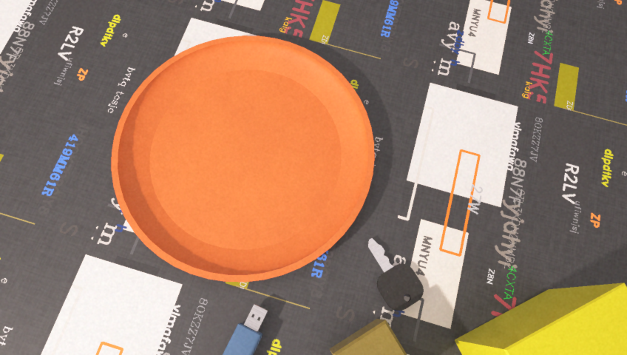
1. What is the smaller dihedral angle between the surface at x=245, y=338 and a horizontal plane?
Around 0 degrees.
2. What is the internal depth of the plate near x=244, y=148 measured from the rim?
Around 1 cm.
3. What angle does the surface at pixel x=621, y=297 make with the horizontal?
Around 0 degrees.
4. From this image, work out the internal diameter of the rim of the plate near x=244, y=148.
Around 15 cm.
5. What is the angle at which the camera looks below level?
Around 73 degrees.
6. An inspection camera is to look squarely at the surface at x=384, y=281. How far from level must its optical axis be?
Around 90 degrees.
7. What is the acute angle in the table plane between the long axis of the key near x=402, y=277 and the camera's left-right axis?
Around 59 degrees.
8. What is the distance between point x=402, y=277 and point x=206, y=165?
Around 13 cm.
